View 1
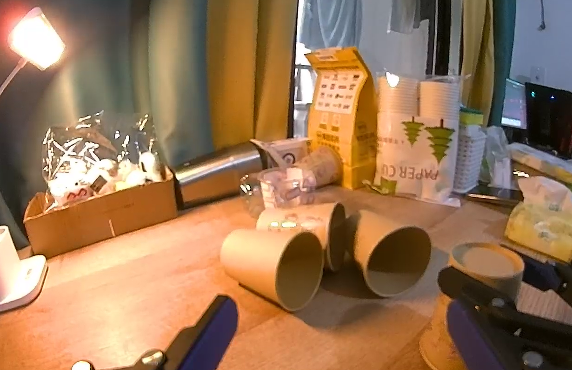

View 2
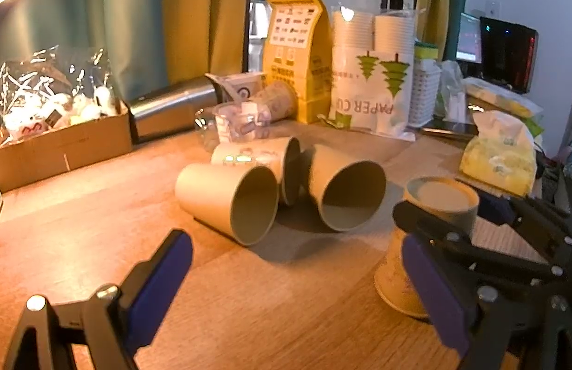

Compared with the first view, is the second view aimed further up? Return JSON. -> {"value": "no"}
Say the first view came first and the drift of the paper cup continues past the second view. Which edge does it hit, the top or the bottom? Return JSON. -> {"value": "the top"}
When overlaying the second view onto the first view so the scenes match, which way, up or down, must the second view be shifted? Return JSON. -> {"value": "down"}
